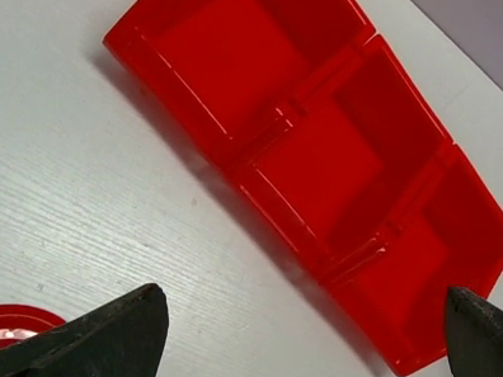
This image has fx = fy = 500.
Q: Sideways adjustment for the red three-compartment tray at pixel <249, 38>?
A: left by 2.4 inches
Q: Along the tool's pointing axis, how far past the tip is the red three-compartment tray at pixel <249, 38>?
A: about 13.3 inches
